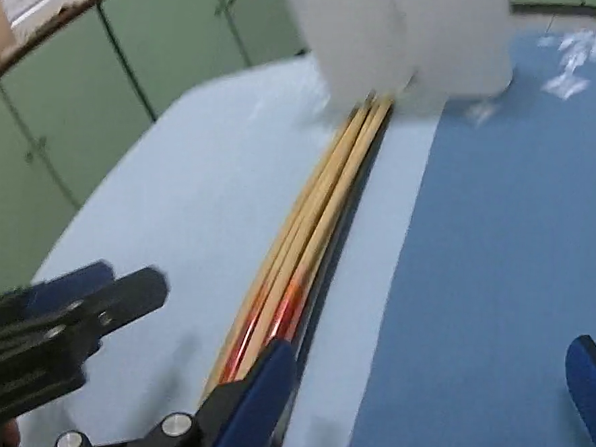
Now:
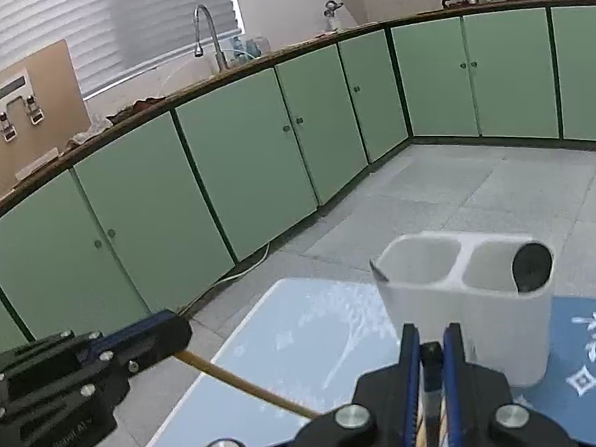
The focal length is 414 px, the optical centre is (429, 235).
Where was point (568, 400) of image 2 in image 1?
[547, 107]
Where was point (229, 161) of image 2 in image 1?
[160, 49]
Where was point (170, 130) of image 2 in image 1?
[98, 27]
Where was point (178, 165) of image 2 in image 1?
[106, 60]
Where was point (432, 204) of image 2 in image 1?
hidden
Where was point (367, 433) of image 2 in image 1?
on the gripper
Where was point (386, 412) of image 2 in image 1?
on the gripper
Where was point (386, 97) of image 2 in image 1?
out of view
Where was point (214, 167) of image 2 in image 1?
[144, 57]
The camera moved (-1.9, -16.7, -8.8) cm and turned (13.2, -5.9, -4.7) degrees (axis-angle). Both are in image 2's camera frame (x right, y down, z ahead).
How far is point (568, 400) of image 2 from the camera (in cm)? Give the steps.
Same point in image 1: (547, 107)
Lens distortion: too large to triangulate
Depth by eye ≈ 33.6 cm
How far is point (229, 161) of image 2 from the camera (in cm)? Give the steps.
Same point in image 1: (160, 49)
Lens distortion: too large to triangulate
Depth by eye ≈ 146.4 cm
